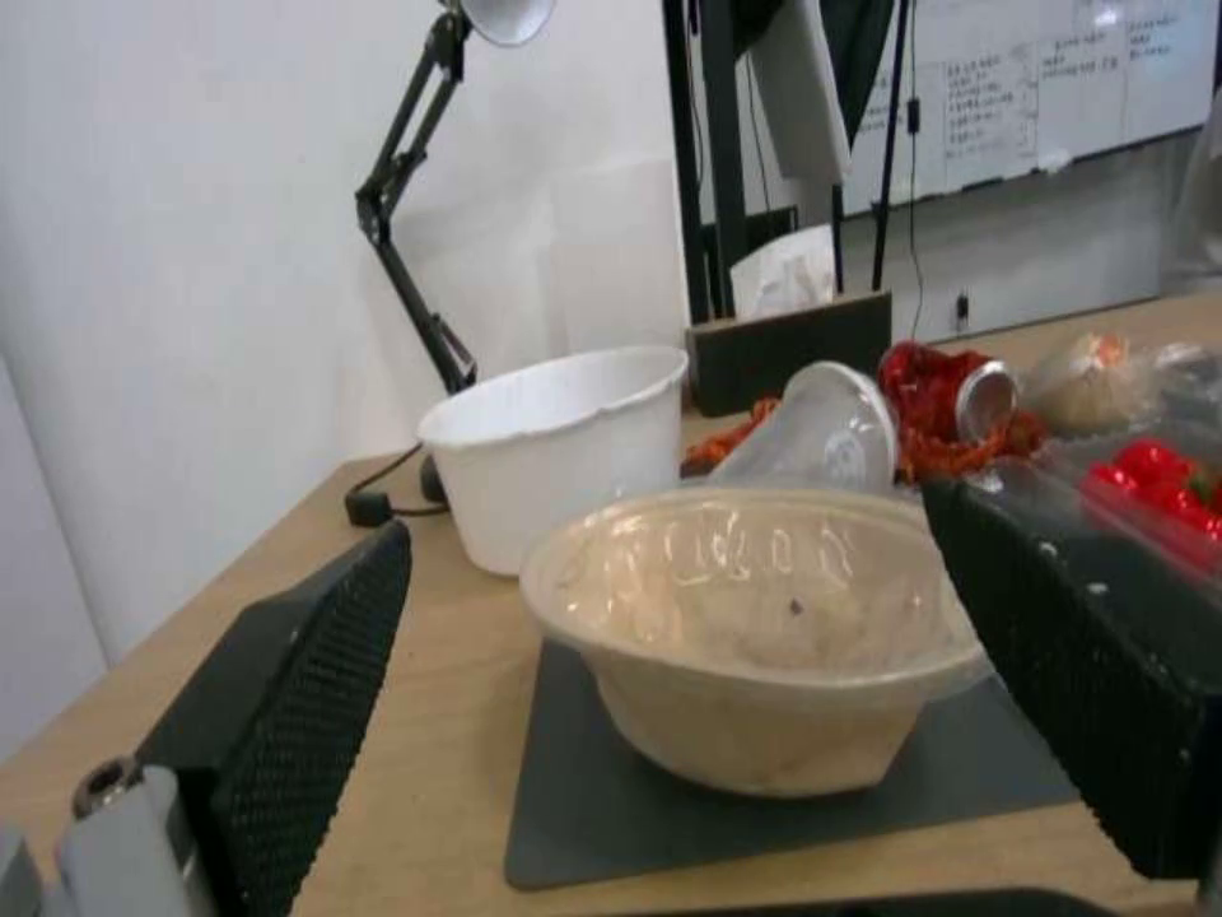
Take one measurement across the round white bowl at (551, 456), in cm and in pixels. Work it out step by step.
True size ≈ 18.3 cm
Endpoints: (448, 500), (681, 402)
Apparent size = √((681 − 448)² + (500 − 402)²) = 253 px
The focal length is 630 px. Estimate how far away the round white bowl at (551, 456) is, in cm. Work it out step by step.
Distance = focal length × true size / apparent size = 630 × 18.3 / 253 = 45.6 cm
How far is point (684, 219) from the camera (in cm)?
139.3
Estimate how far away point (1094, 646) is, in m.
0.08
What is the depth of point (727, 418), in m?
0.71
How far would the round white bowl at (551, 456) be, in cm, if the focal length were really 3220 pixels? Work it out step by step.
Distance = focal length × true size / apparent size = 3220 × 18.3 / 253 = 232.9 cm
